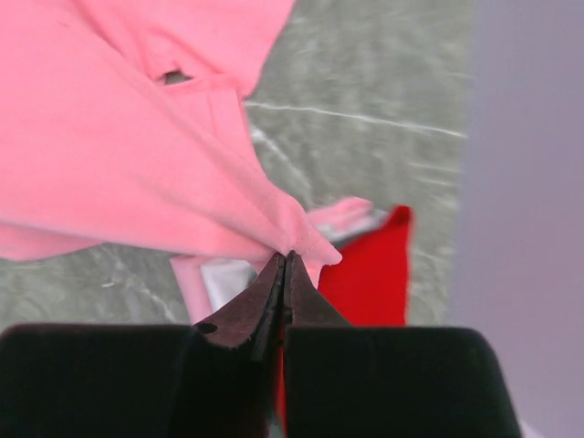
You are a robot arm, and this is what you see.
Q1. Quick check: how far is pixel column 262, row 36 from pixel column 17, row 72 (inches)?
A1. 7.0

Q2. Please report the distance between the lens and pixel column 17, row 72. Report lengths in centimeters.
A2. 22.2

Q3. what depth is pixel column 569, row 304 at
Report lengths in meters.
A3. 0.382

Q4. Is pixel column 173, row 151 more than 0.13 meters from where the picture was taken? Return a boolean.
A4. True

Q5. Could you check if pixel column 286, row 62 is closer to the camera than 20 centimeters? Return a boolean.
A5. False

